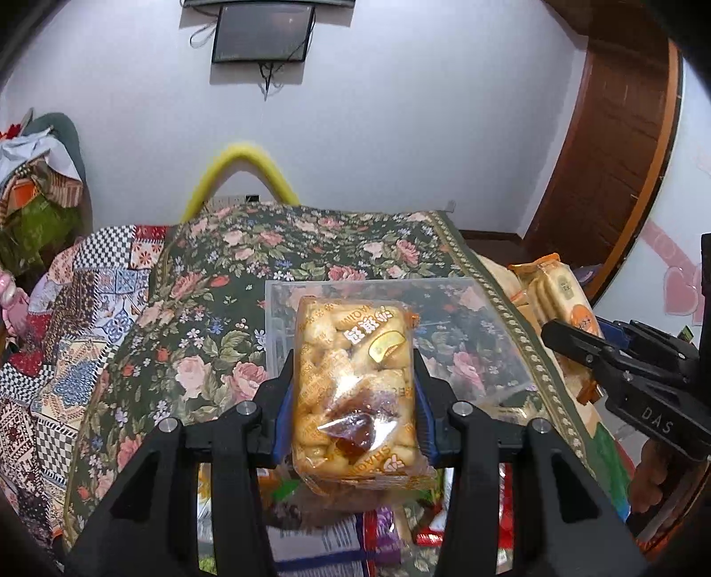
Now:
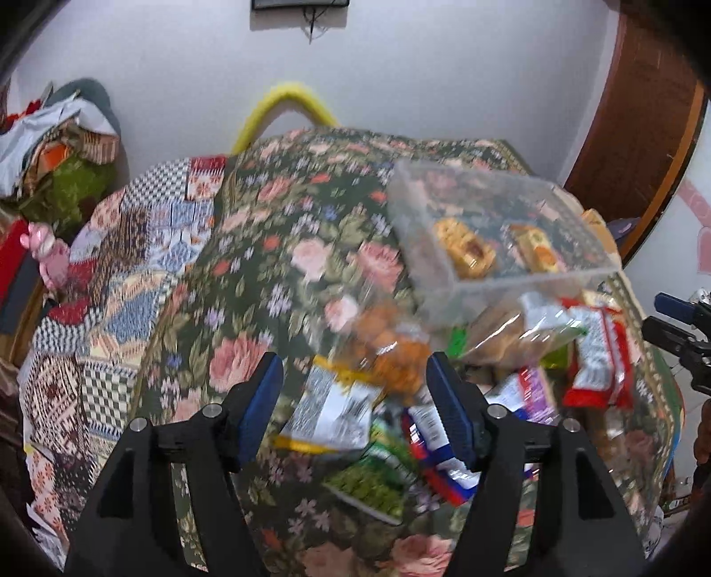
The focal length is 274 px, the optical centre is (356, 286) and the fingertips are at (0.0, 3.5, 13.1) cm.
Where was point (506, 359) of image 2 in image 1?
[337, 505]
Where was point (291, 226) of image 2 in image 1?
[181, 338]
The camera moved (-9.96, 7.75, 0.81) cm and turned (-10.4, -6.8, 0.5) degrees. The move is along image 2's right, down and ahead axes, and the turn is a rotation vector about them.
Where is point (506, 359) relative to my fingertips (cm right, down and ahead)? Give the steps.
Match in image 1: (337, 505)
Lens distortion: too large to triangulate
Estimated depth ≈ 16.9 cm
Right of the camera ≈ 10.7 cm
Down from the camera ≈ 5.2 cm
Offset = (right, down, depth) − fingertips = (10.7, 5.2, 16.9) − (0.0, 3.5, 13.1) = (10.7, 1.7, 3.8) cm
Between the fingers? no
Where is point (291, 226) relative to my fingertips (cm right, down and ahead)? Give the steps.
Match in image 1: (181, 338)
Lens distortion: too large to triangulate
Estimated depth ≈ 28.7 cm
Right of the camera ≈ -7.1 cm
Down from the camera ≈ -6.5 cm
Offset = (right, down, depth) − fingertips = (-7.1, -6.5, 28.7) − (0.0, 3.5, 13.1) = (-7.1, -10.0, 15.6) cm
Between the fingers? no
